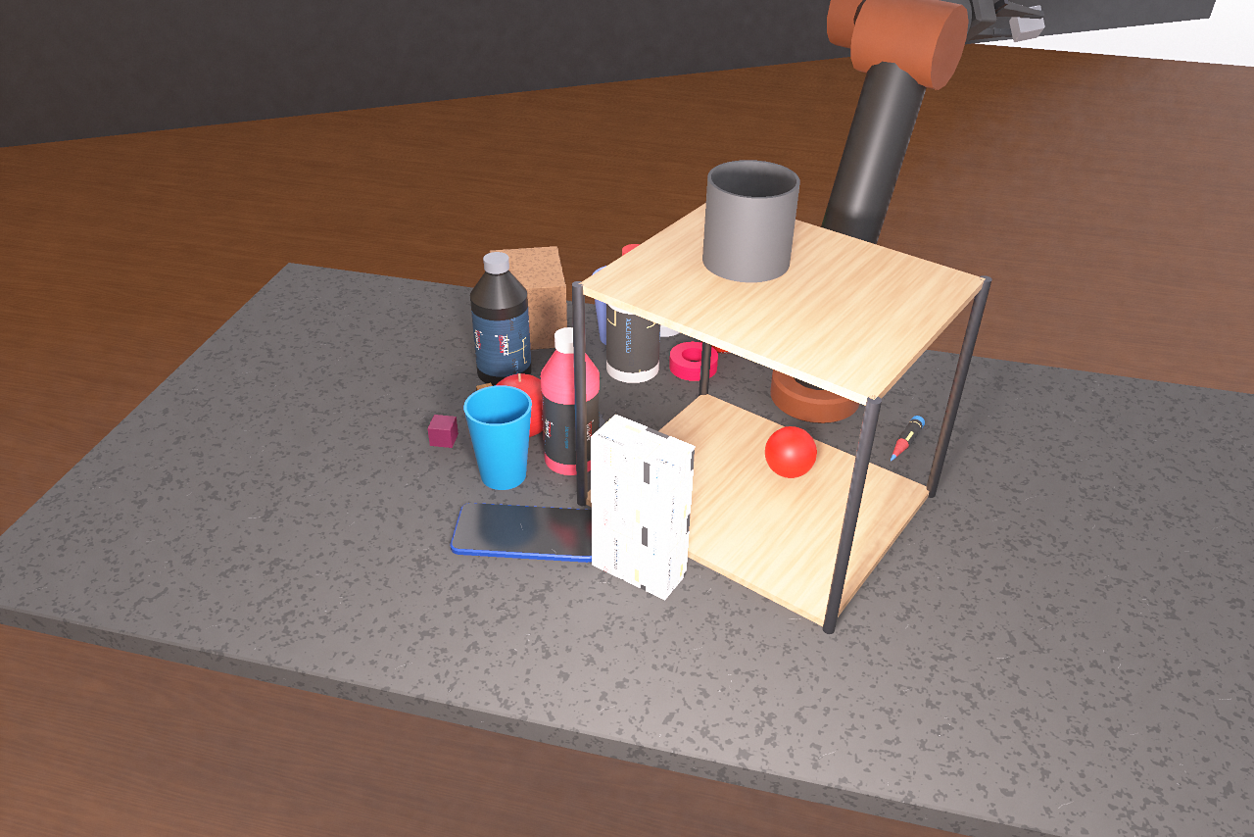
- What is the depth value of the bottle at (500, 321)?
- 1.2 meters or so.
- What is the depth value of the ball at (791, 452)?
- 1.1 meters or so.
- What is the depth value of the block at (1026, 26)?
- 1.3 meters or so.
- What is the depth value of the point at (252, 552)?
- 1.0 meters or so.
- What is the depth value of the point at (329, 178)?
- 3.7 meters or so.
